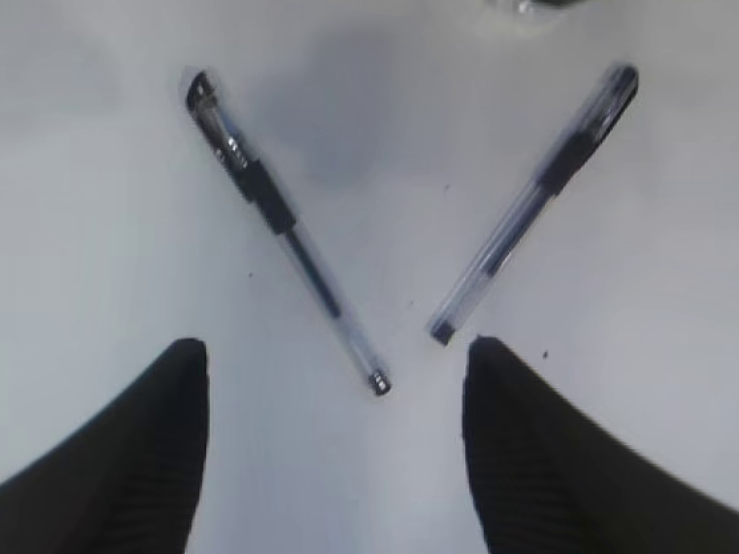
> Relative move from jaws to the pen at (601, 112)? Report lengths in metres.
right by 0.122 metres; up by 0.008 metres; forward by 0.196 metres
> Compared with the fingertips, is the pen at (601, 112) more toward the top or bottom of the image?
top
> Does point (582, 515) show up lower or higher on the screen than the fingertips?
lower
